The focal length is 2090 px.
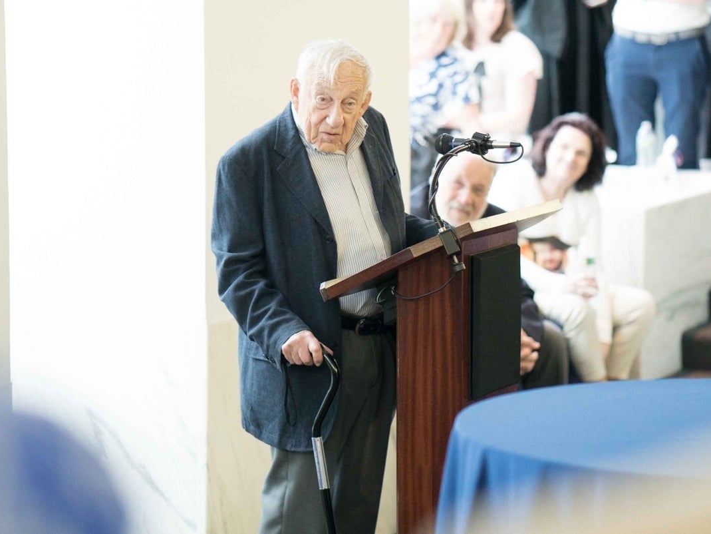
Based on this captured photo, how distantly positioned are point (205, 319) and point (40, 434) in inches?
189

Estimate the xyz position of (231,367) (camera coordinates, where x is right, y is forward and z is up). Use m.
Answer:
(-0.39, 6.57, -0.32)

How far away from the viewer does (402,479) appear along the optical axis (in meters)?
4.64

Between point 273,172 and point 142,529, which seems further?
point 142,529

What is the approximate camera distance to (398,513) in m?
4.69

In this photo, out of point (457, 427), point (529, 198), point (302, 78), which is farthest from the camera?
point (529, 198)

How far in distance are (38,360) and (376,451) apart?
2.60 m

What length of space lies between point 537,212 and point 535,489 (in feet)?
3.93

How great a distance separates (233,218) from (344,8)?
2.53 m

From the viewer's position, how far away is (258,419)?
4.86 m

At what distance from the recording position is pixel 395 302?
487 cm

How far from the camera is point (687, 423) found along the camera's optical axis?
13.3 feet

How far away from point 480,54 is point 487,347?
521cm

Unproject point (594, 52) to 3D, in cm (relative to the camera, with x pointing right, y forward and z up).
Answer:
(109, 957, 98)

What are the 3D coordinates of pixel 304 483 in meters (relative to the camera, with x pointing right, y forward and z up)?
(-0.12, 4.86, -0.50)

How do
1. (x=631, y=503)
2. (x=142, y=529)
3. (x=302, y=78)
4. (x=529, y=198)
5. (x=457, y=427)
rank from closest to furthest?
(x=631, y=503)
(x=457, y=427)
(x=302, y=78)
(x=142, y=529)
(x=529, y=198)

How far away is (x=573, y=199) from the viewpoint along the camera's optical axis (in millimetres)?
9540

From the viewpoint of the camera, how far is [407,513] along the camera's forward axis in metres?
4.66

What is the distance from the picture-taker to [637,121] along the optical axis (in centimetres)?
955

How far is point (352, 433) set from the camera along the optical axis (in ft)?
16.4

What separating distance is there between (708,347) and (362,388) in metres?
4.94

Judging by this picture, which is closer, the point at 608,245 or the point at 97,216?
the point at 97,216

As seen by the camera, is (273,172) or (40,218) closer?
(273,172)
